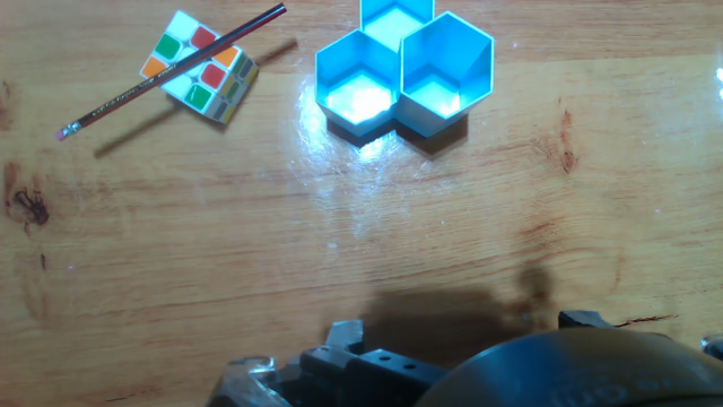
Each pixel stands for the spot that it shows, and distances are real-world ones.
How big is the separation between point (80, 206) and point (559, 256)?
0.401 meters

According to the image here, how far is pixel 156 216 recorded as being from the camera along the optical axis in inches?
16.83

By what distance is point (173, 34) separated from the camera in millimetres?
367

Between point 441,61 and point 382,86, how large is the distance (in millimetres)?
55

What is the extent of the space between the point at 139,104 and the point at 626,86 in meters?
0.402

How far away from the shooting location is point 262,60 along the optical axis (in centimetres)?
42.3

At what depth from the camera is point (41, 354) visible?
432 millimetres

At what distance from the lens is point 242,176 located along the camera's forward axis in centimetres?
42.6

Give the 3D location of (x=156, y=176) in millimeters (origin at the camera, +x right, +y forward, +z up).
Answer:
(-177, 427, 25)

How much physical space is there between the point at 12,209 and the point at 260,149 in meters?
0.213

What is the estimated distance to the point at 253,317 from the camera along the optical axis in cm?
43.0

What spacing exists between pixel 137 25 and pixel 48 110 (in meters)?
0.102

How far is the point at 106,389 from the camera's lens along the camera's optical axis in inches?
17.03

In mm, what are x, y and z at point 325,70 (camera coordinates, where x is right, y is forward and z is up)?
(-32, 379, 101)

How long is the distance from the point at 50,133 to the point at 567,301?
0.452 metres

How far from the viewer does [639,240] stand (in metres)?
0.427

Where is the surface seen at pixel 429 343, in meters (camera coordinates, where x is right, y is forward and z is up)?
(0.051, 0.430, -0.114)

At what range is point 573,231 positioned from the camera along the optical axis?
42.7 centimetres
